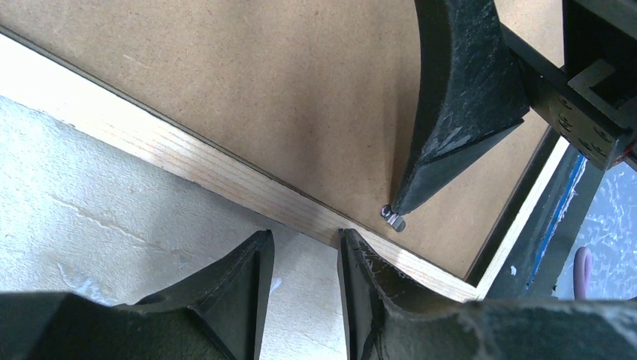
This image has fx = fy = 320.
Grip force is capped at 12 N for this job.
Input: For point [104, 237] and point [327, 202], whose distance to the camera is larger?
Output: point [327, 202]
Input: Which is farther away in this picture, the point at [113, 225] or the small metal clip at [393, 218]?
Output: the small metal clip
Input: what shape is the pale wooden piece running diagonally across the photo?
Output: long, straight and narrow
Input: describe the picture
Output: A black device at the upper right touches a small metal piece on a brown board edged with pale wood, with black gripper fingers at the bottom.
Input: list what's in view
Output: A brown board, pale wooden strips around it, a small metal piece, a black tool or gripper at the upper right, black gripper fingers and a pale surface.
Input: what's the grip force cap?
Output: The grip force is capped at 12 N.
